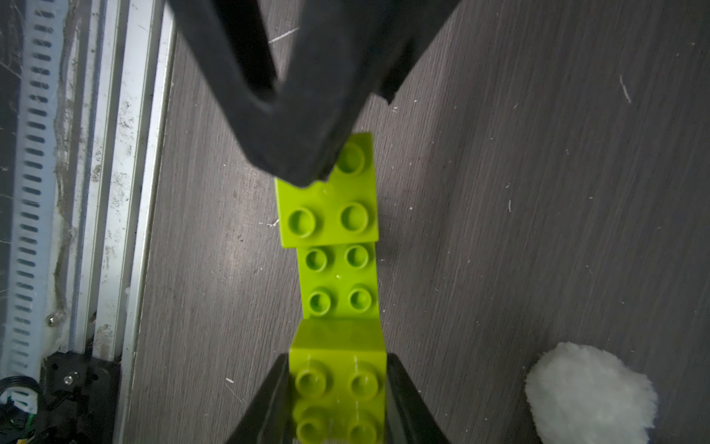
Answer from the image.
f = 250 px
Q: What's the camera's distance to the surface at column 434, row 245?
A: Roughly 0.222 m
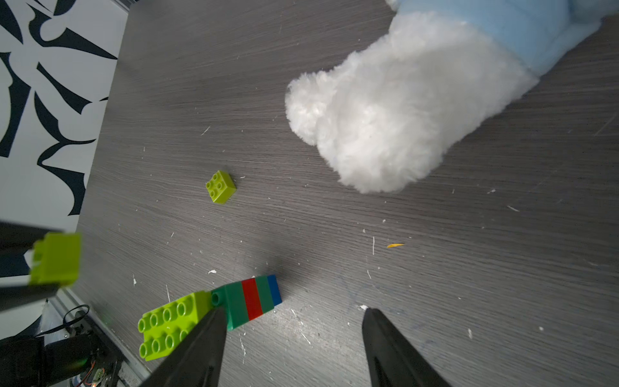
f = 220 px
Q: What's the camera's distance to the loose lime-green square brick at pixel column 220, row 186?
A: Roughly 0.312 m
